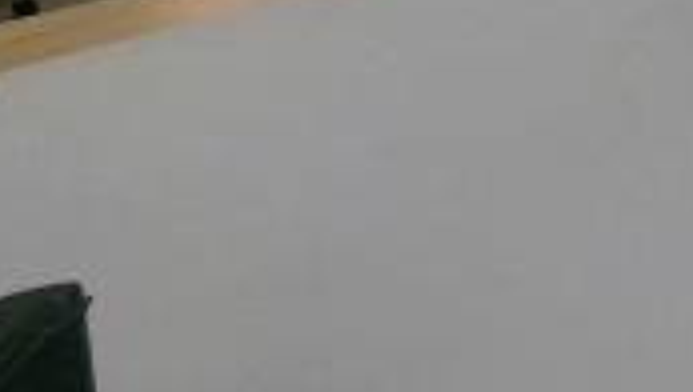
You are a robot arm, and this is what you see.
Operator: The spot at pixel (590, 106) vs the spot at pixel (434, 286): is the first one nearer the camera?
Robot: nope
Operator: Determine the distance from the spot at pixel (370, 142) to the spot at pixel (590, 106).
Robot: I get 3.5 inches.
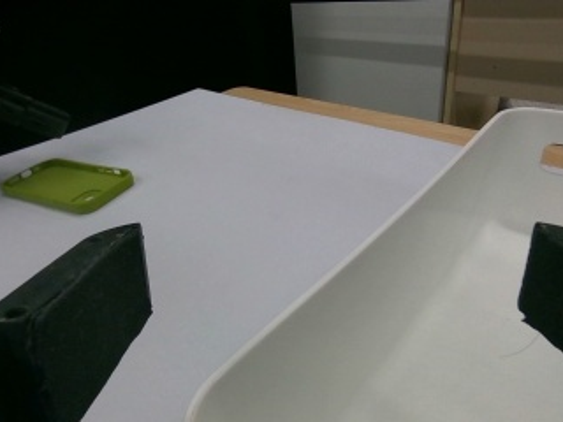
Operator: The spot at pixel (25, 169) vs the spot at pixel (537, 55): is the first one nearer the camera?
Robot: yep
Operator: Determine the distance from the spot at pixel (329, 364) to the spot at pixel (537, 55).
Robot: I get 56.5 inches.
